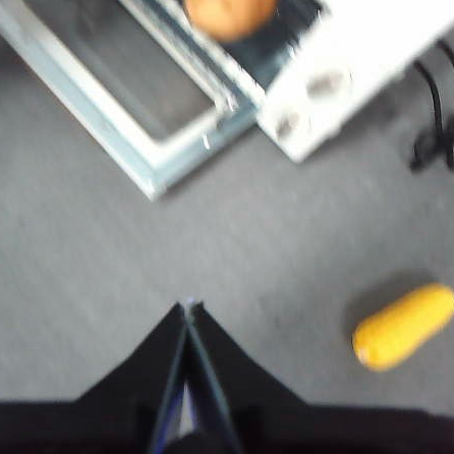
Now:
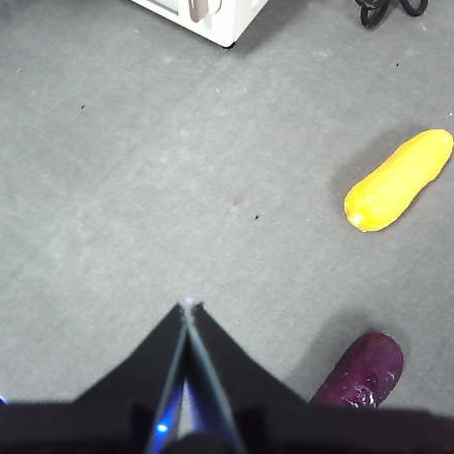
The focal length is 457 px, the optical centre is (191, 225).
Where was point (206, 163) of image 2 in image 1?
[245, 258]
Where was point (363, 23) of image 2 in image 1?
[410, 166]
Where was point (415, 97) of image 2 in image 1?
[433, 248]
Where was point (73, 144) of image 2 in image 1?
[132, 204]
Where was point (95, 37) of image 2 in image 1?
[174, 100]
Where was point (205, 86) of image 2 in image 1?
[261, 182]
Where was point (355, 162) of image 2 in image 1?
[370, 295]
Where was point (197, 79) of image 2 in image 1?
[256, 174]
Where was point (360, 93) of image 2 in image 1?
[390, 230]
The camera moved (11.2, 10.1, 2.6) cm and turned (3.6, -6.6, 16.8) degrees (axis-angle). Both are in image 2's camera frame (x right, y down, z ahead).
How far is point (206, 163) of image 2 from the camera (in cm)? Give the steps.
Same point in image 1: (245, 258)
Lens distortion: small
With the camera's turn undone = (245, 258) rotated by (-3.6, 6.6, -16.8) degrees = (311, 262)
Disparity in x = 311 − 206 = 105 px
Pixels from centre = 311 − 191 = 120 px
Depth = (focal length × move right − pixels from centre × move ahead) ÷ disparity = (457 × 11.2 − 120 × 2.6) ÷ 105 = (5118.4 − 312) ÷ 105 = 4806.4 ÷ 105 = 45.8 cm
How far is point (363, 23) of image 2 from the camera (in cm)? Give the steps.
Same point in image 1: (410, 166)
Lens distortion: small
With the camera's turn undone = (410, 166) rotated by (-3.6, 6.6, -16.8) degrees = (451, 120)
Disparity in y = 120 − 23 = 97 px
Pixels from centre = 120 − 225 = -105 px
Depth = (focal length × move down − pixels from centre × move ahead) ÷ disparity = (457 × 10.1 − (-105) × 2.6) ÷ 97 = (4615.7 − (-273)) ÷ 97 = 4888.7 ÷ 97 = 50.4 cm
